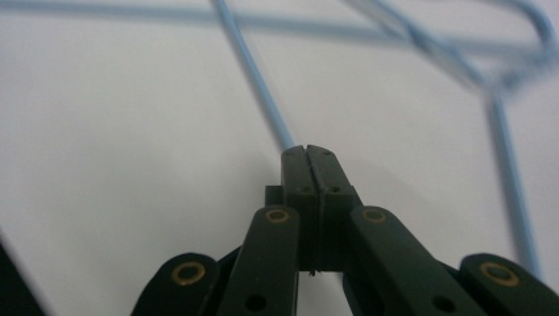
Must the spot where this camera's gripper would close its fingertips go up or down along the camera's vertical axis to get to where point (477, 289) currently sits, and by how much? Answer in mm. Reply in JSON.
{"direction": "down", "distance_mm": 16}

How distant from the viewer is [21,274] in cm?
12.8

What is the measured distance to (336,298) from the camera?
0.396 ft

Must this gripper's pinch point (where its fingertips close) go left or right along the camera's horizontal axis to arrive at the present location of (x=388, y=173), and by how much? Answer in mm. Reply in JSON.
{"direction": "right", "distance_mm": 42}

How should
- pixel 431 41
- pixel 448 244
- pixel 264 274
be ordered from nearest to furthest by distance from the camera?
1. pixel 264 274
2. pixel 448 244
3. pixel 431 41

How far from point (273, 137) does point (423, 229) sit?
0.262 ft

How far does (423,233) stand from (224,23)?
146 millimetres

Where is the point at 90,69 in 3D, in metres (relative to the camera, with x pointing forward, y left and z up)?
(0.152, 0.101, 0.048)

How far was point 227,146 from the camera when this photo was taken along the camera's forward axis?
139 millimetres

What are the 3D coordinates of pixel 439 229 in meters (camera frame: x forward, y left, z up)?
(0.126, -0.072, -0.032)

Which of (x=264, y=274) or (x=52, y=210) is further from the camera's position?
(x=52, y=210)

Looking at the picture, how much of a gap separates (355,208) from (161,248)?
0.095m

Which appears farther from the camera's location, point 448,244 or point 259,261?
point 448,244

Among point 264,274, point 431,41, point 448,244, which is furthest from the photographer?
point 431,41

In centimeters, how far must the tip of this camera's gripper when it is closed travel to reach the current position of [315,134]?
3.4

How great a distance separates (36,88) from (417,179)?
0.653 feet

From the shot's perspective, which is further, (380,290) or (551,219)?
(551,219)

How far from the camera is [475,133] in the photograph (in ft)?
0.447

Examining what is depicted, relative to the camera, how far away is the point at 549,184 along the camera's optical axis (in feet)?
0.424

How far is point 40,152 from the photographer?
142 mm

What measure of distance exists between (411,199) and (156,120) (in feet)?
0.423

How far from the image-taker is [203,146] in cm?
14.0

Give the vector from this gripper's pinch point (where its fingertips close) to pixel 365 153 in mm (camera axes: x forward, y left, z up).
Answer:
(23, -33, 11)

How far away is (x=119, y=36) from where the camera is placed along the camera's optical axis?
6.17 inches

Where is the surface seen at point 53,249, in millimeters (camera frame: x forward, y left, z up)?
(130, 103, -42)

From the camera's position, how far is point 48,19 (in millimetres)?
160

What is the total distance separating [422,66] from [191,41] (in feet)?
0.400
